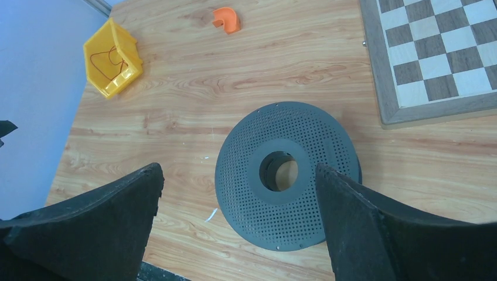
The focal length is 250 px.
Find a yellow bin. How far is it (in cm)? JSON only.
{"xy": [112, 61], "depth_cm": 70.4}
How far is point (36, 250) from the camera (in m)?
0.06
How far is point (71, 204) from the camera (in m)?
0.09
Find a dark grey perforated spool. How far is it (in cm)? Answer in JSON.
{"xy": [273, 218], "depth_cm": 31.9}
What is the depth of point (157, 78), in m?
0.62
